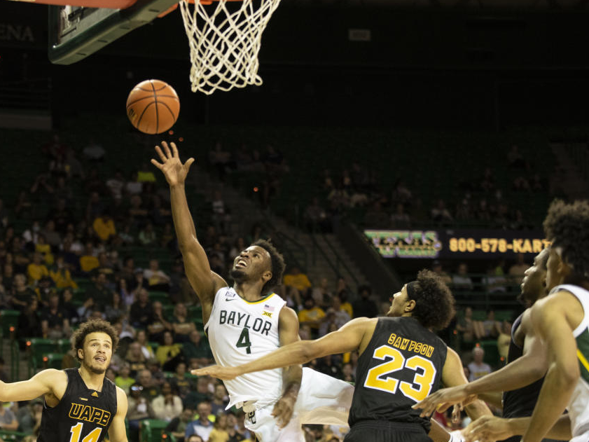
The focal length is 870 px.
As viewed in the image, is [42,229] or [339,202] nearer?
[42,229]

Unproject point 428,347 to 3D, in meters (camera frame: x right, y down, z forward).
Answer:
(0.77, 0.73, 5.03)

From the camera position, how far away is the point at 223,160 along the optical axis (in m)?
20.4

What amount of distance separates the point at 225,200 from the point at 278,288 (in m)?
5.18

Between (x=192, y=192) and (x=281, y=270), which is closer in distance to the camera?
(x=281, y=270)

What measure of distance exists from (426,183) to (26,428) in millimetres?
13487

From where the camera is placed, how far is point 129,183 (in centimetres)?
1789

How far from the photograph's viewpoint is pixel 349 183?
66.9 ft

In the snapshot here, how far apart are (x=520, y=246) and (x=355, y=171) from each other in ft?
14.4

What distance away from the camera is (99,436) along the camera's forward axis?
5846mm

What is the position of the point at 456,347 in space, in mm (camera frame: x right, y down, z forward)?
(2770, 2171, 14928)

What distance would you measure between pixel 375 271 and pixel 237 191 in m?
4.09

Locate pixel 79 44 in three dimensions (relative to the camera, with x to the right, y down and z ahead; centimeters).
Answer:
(-165, -135, 665)

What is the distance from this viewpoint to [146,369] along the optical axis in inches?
453

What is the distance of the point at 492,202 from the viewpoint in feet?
69.2

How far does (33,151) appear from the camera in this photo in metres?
18.9

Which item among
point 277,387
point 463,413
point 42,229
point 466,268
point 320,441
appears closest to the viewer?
point 277,387

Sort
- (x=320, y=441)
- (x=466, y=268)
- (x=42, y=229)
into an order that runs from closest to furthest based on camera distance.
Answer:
(x=320, y=441) → (x=42, y=229) → (x=466, y=268)

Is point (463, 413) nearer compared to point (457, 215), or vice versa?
point (463, 413)

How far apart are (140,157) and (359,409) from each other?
1575 centimetres

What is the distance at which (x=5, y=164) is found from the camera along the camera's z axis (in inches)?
719

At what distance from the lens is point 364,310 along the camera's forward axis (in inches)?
593

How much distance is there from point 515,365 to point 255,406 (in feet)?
7.48
